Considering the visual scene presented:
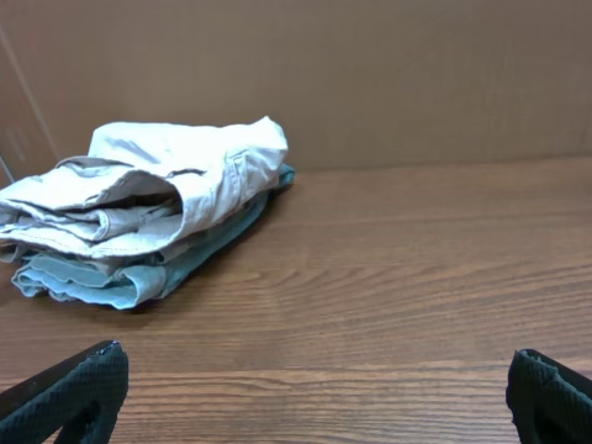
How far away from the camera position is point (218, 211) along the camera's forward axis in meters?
0.359

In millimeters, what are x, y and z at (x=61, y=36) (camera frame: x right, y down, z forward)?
(-315, -250, 555)

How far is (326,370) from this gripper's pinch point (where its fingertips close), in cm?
21.3

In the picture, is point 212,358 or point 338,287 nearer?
point 212,358

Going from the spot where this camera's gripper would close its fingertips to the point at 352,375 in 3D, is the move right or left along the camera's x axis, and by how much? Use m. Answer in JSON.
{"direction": "right", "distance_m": 0.036}

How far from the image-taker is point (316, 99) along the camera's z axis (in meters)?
0.565

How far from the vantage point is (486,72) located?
524 mm

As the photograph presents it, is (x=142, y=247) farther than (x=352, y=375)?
Yes

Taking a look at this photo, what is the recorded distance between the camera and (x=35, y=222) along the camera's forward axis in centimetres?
37.6

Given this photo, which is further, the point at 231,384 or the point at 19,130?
the point at 19,130

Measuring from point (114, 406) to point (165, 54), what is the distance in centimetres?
54.8

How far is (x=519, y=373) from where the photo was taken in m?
0.088

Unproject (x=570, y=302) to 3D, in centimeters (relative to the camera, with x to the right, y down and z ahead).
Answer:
(22.9, 6.8, 31.8)

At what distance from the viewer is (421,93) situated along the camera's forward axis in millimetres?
546

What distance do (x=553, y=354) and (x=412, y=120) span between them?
0.379 metres

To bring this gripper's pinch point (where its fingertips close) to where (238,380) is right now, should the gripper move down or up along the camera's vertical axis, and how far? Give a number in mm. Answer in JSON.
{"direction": "down", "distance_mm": 82}

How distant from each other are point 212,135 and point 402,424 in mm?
372

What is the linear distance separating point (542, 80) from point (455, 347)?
426mm

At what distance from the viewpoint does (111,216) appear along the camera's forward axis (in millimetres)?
346

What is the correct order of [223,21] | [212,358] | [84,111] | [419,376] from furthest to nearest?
[84,111] > [223,21] > [212,358] > [419,376]

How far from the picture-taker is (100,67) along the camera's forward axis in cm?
57.1

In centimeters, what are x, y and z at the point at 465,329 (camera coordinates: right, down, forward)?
(13.5, 8.6, 31.0)

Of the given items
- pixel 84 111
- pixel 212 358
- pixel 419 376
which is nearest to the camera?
pixel 419 376

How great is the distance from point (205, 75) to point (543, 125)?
48.7cm

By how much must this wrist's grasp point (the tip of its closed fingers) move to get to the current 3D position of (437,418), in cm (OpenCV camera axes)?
(8.6, 9.2, 15.5)

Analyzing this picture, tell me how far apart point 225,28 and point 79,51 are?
0.207 m

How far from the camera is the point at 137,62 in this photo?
1.842 feet
